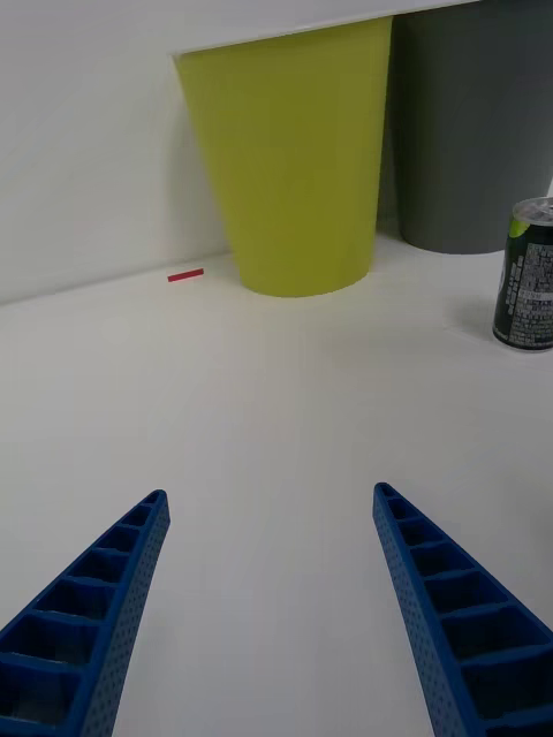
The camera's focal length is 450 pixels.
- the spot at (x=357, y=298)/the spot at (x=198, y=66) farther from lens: spot at (x=357, y=298)
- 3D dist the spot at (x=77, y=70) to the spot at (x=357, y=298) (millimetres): 370
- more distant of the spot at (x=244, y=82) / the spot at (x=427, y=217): spot at (x=427, y=217)
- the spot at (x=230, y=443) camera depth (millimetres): 317
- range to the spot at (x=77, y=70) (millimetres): 459
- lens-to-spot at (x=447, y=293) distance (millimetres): 445
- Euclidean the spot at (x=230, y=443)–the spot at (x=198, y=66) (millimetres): 296
